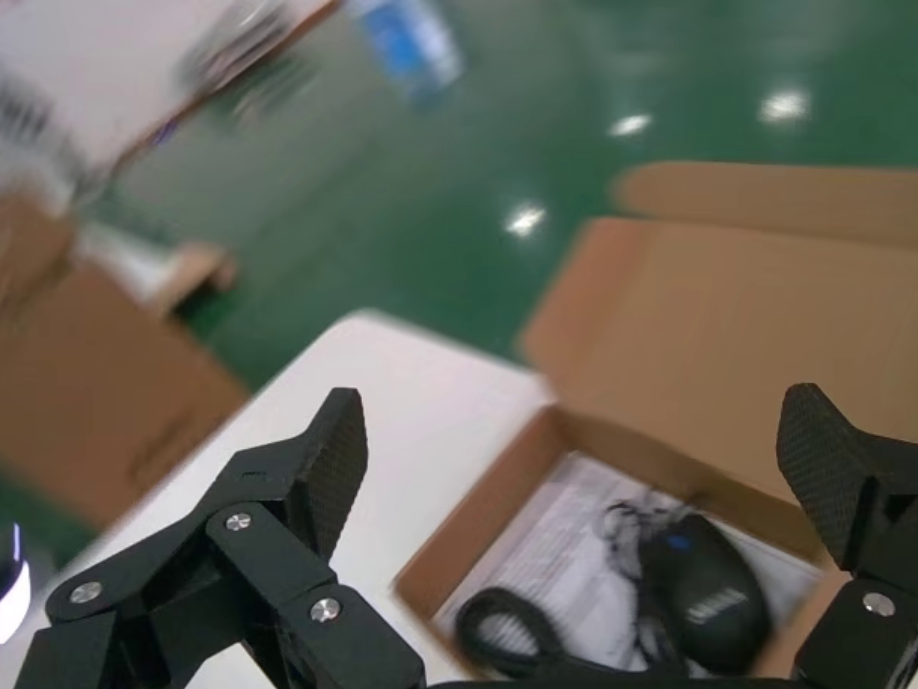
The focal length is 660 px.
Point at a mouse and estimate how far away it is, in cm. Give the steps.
Pixel: (698, 576)
Edge pixels: (665, 621), (752, 573)
Span in the image = √((752 - 665)² + (621 - 573)²) = 99 px
Real span ≈ 5.7 cm
Distance from the camera = focal length · real span / span in the image = 660 · 5.7 / 99 = 38.0 cm
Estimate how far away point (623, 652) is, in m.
0.402
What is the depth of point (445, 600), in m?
0.483
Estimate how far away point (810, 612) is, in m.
0.366
